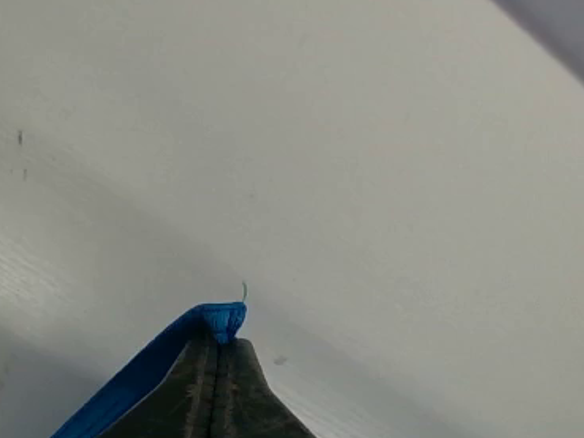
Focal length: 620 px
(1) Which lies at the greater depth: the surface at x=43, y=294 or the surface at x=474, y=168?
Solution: surface at x=474, y=168
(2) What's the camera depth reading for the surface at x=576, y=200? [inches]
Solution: 20.5
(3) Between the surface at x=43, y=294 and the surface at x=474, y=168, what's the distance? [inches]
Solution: 12.5
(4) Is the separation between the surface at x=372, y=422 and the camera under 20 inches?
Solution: Yep
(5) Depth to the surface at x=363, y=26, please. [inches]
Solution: 17.8
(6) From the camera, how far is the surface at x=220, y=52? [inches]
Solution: 15.8
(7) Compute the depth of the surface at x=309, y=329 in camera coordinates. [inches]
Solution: 15.6
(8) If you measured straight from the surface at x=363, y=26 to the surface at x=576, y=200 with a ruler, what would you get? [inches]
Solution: 8.9
